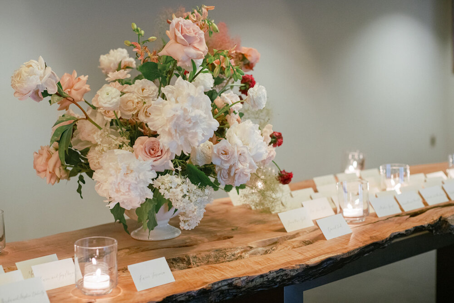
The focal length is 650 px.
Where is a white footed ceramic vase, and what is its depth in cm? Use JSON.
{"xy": [159, 229], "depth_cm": 151.6}
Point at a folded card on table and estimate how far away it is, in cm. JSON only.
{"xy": [295, 219], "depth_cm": 160.6}
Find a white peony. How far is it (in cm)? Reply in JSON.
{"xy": [182, 117], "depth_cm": 122.8}
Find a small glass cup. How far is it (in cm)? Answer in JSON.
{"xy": [96, 265], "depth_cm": 120.2}
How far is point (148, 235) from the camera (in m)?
1.49
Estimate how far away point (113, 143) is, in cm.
136.3
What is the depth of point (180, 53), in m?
1.31
